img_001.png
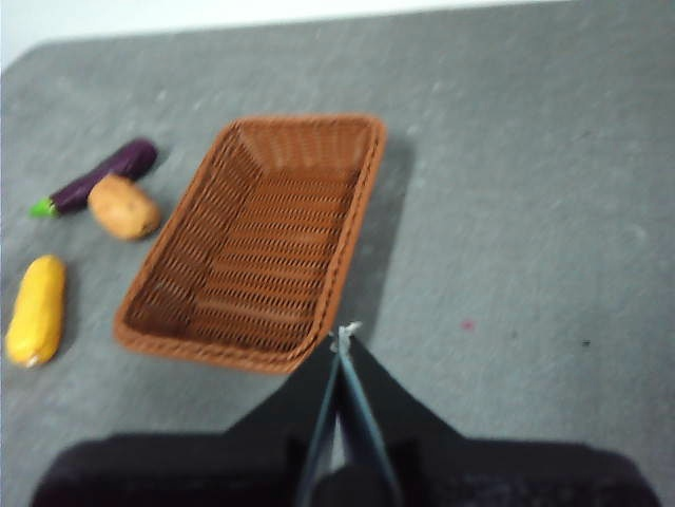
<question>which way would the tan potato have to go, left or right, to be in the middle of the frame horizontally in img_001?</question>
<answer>right</answer>
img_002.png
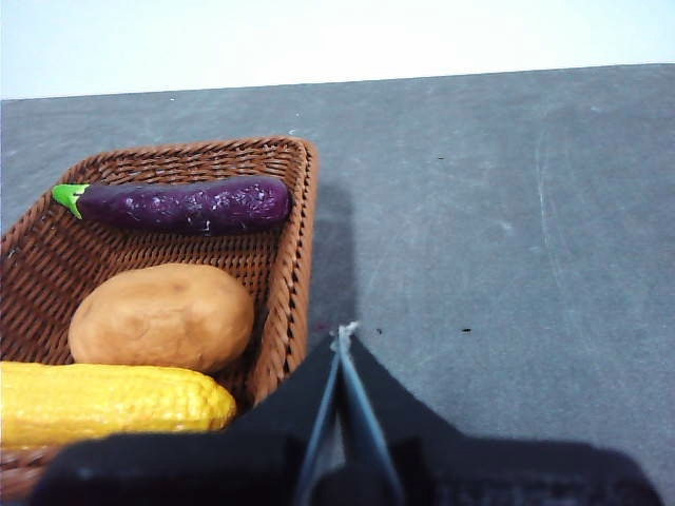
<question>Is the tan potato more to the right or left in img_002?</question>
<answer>left</answer>
